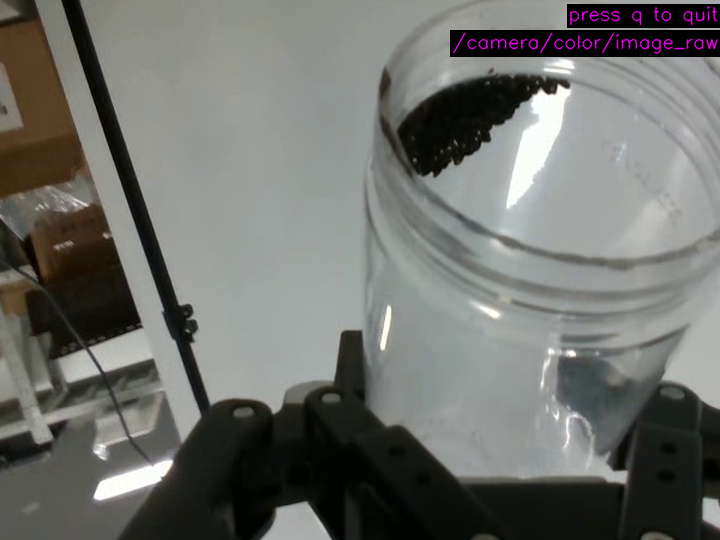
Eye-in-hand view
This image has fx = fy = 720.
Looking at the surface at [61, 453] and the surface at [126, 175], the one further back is the surface at [61, 453].
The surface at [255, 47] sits 940 mm from the camera.
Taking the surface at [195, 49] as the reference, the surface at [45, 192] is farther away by 238 mm.
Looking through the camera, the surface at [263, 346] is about 1043 mm away.
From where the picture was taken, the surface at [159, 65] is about 938 mm away.
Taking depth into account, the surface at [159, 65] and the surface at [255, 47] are 125 mm apart.
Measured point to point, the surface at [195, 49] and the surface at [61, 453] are 2215 mm apart.
